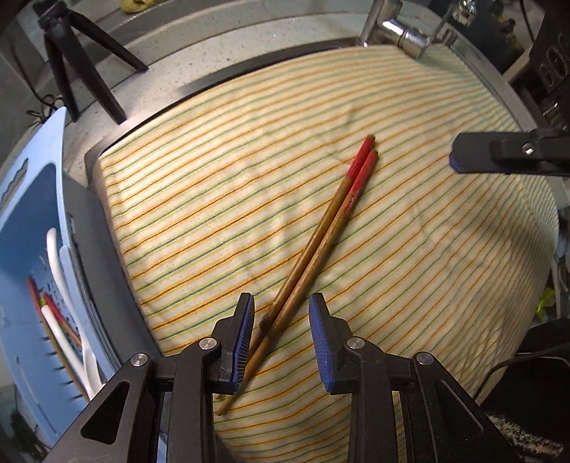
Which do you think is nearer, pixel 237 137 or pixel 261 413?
pixel 261 413

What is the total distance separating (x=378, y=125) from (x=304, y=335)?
17.5 cm

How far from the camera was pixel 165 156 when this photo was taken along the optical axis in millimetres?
152

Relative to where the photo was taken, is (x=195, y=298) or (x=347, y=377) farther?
(x=195, y=298)

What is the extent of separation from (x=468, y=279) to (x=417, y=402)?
0.157 metres

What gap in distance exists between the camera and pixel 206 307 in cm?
13.4

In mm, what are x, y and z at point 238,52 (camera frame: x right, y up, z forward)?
(-59, 234, 232)

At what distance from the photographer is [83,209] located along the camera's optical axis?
0.392 ft

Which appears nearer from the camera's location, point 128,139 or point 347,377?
point 347,377

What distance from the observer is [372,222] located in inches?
6.08

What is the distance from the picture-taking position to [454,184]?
0.167m

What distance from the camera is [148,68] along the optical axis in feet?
0.717

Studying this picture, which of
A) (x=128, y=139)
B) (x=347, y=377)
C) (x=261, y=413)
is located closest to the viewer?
(x=347, y=377)

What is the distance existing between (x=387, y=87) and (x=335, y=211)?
0.504 ft

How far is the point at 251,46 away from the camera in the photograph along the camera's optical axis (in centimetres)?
23.6

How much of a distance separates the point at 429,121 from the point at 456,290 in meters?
0.162

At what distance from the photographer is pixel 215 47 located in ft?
0.764

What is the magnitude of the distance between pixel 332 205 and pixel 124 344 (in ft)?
0.525

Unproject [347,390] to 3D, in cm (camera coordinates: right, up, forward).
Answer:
(2.1, -5.3, 6.3)

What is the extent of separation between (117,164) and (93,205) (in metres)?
0.039

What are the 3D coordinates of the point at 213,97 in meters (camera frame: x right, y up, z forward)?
(-0.059, 0.112, 0.163)

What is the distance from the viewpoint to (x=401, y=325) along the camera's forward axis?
0.140 metres

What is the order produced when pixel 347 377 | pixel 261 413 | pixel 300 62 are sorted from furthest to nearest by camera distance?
pixel 300 62, pixel 261 413, pixel 347 377
